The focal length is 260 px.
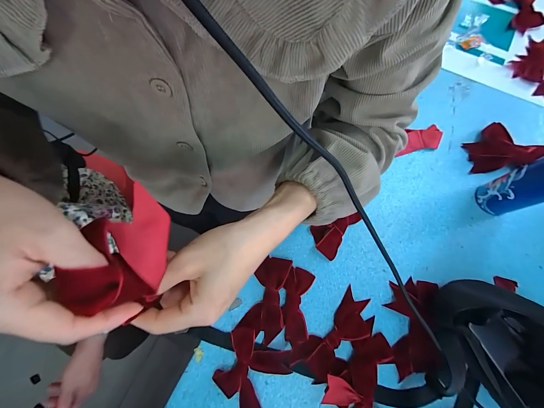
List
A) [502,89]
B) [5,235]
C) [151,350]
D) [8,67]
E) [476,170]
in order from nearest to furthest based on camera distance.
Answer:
[5,235]
[8,67]
[476,170]
[502,89]
[151,350]

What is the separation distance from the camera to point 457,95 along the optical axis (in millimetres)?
552

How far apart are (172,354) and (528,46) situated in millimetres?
1456

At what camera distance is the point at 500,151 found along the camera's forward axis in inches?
18.91

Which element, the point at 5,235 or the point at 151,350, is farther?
the point at 151,350

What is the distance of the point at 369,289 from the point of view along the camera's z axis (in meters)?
0.45

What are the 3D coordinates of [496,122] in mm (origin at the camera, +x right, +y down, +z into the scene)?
(455, -165, 521)

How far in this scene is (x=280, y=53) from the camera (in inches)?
6.52

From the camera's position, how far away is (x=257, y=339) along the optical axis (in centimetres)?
42.9

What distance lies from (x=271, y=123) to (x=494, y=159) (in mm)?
495

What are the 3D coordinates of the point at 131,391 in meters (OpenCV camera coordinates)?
(-0.532, 0.709, 0.971)

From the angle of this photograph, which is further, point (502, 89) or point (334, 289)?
point (502, 89)

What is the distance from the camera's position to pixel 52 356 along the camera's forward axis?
131.2 cm

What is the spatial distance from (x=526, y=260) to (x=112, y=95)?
661mm

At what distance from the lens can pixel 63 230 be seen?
147 millimetres

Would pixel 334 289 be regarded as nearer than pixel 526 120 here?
Yes

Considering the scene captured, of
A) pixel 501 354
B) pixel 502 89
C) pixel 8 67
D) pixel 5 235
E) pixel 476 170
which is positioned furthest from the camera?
pixel 502 89

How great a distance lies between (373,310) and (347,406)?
147 mm

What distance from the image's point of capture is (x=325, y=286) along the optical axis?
17.98 inches

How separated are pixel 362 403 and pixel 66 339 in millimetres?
414

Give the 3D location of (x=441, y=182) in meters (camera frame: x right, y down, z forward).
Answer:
(0.332, -0.043, 0.503)

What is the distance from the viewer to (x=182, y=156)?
0.880 ft

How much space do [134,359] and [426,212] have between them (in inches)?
46.36
